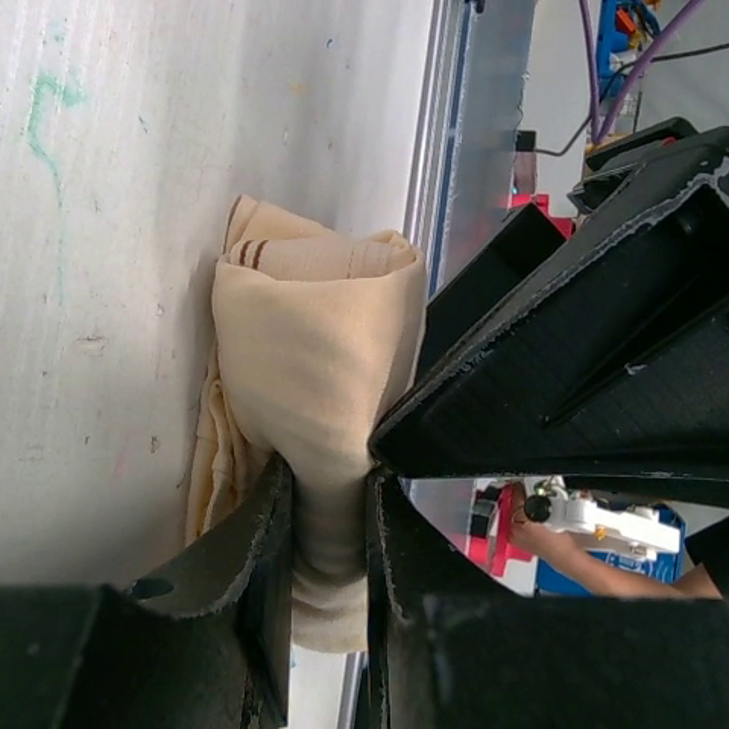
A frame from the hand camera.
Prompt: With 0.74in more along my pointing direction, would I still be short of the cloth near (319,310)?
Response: Nope.

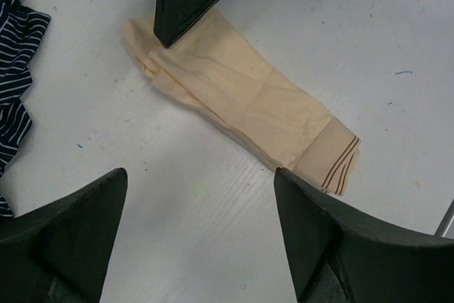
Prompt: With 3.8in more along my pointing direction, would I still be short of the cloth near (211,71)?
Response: Yep.

